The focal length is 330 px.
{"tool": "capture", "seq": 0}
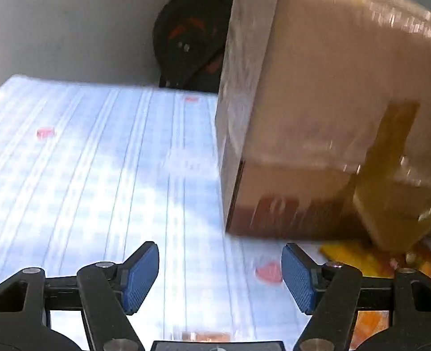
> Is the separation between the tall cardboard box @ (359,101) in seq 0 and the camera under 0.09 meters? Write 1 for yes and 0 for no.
0
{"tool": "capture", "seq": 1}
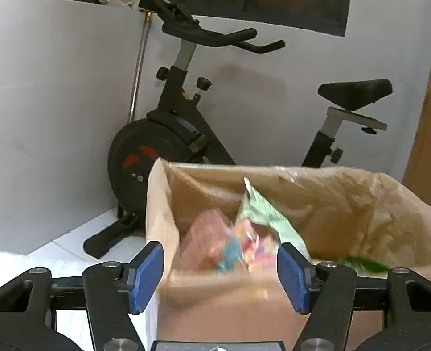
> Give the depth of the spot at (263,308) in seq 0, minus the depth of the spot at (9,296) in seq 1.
0.167 meters
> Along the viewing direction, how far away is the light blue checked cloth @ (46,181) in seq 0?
0.310 meters
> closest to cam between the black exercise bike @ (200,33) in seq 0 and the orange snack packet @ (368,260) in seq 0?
the orange snack packet
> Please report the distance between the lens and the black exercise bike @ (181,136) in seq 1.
1.202 meters
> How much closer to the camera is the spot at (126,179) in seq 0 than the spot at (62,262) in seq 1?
0.180 meters
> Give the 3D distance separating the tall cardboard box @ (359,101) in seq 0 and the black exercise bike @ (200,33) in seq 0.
1.136 meters
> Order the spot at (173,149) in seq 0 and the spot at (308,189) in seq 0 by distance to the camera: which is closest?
the spot at (308,189) in seq 0
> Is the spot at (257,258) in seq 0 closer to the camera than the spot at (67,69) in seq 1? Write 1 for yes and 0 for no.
1
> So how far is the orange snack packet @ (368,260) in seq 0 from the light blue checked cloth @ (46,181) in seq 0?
0.326 meters
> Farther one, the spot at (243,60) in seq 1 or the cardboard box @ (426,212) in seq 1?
the spot at (243,60) in seq 1
